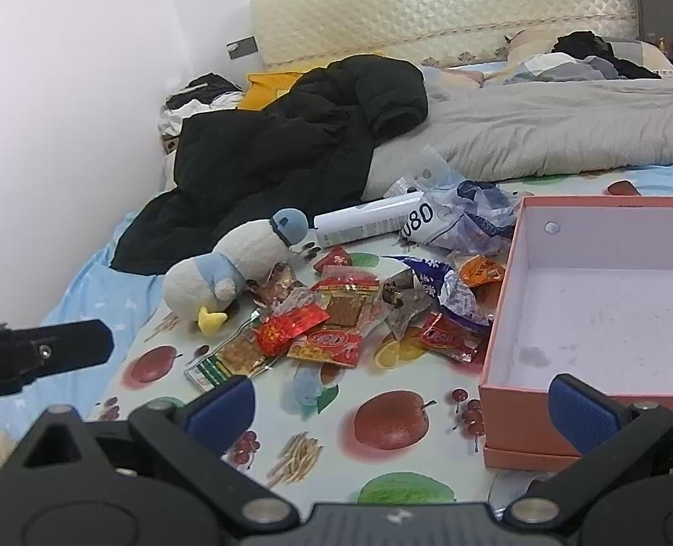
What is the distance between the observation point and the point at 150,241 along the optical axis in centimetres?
94.8

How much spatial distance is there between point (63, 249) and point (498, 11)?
199.1 centimetres

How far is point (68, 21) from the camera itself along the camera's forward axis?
1.361 m

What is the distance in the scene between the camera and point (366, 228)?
788 millimetres

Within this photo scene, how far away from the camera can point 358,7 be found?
1.813m

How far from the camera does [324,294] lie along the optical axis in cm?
66.4

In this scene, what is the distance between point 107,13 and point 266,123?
1.359 m

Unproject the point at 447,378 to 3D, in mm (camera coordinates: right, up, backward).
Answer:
(125, -121, -504)

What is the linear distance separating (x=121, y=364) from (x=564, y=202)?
2.366ft

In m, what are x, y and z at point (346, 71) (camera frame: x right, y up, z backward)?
(0.015, 0.504, -1.070)

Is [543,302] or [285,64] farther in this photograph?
[285,64]

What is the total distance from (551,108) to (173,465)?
111.4 cm

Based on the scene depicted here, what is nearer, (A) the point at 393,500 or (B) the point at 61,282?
(A) the point at 393,500

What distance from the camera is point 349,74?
1.049 metres

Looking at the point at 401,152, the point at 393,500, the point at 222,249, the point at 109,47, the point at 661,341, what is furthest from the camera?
the point at 109,47

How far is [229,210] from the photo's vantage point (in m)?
0.920

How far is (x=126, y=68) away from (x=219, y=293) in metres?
1.621

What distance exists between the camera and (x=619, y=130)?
77.3 cm

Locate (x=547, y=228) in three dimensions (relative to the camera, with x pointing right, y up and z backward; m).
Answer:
(0.285, 0.060, -0.573)

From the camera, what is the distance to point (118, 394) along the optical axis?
0.633 m

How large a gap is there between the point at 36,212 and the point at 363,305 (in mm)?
1298

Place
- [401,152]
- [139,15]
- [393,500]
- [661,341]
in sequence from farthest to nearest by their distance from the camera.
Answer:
[139,15]
[401,152]
[661,341]
[393,500]

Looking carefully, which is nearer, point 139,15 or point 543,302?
point 543,302
